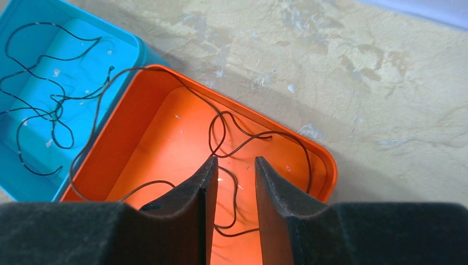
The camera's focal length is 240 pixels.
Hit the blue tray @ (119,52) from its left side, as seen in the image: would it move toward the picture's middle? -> yes
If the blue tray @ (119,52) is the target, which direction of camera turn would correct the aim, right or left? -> left
